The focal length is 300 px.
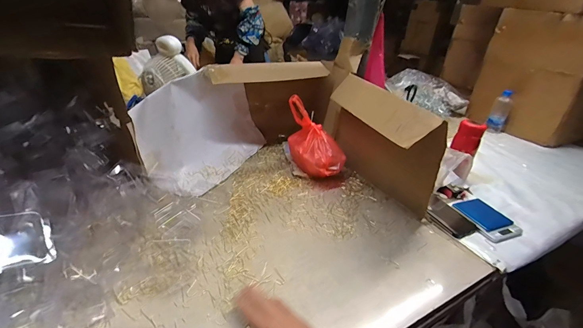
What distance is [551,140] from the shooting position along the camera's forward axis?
1437mm

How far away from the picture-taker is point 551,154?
1.257m

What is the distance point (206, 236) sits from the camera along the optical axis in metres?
0.598

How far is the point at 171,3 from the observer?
2022 mm

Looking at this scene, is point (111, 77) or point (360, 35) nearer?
point (111, 77)

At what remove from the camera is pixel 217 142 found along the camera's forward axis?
886 mm

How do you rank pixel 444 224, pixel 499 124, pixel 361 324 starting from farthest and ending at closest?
pixel 499 124 → pixel 444 224 → pixel 361 324

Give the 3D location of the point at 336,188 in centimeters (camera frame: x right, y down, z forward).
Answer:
(12.0, 6.6, 80.0)

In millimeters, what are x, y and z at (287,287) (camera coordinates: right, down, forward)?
(-6, 208, 501)

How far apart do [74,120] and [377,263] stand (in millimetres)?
710

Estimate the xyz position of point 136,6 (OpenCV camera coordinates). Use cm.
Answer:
(-104.2, -105.8, 200.5)

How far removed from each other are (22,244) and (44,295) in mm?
84

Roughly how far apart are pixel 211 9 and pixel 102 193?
53.81 inches

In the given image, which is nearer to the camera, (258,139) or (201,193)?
(201,193)

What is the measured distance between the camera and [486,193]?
0.869 metres

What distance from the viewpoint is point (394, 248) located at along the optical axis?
2.028 ft

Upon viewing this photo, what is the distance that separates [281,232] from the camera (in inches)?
24.72

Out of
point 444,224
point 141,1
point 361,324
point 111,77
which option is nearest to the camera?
point 361,324

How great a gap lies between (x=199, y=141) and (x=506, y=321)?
104.2 cm

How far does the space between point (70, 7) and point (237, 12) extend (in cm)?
115.4

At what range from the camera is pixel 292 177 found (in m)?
0.816

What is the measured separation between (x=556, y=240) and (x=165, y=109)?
100.8 cm

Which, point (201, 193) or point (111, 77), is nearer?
point (111, 77)
